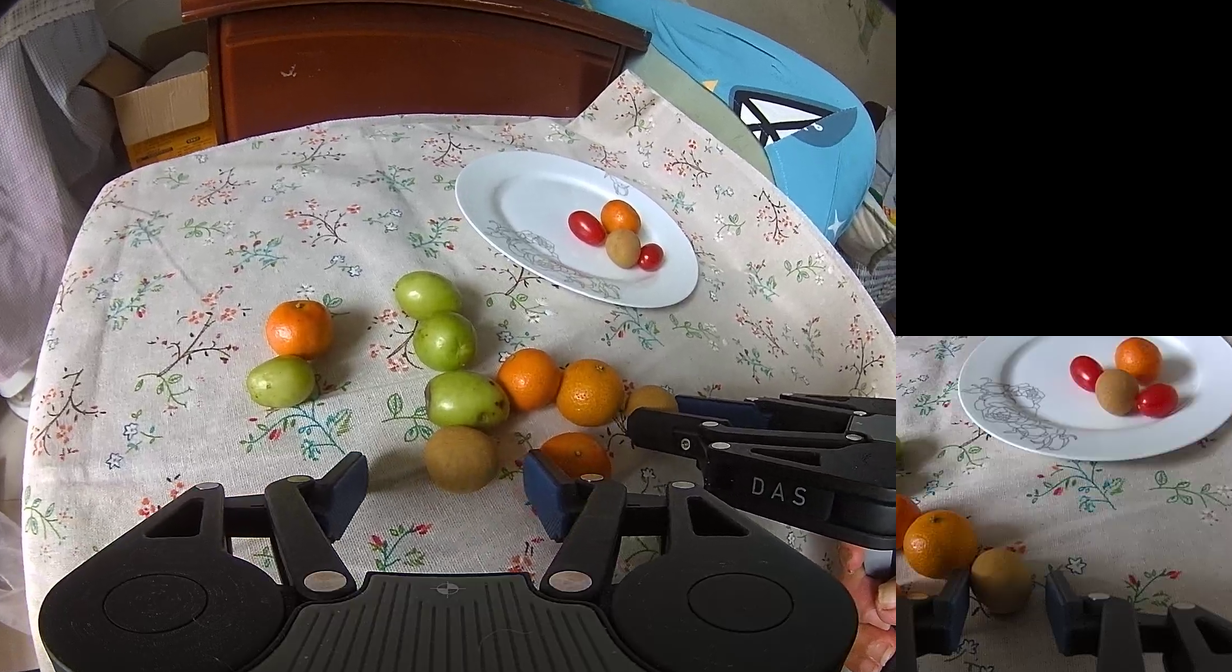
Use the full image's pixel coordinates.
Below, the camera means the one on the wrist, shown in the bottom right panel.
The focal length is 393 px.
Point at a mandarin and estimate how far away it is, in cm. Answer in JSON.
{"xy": [1138, 359], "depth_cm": 23.5}
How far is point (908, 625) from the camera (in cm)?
8.1
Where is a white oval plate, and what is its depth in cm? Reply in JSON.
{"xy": [1022, 427], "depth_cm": 23.4}
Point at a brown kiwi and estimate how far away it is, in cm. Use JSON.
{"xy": [1002, 580], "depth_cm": 15.6}
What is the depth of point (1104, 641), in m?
0.075
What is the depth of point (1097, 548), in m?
0.183
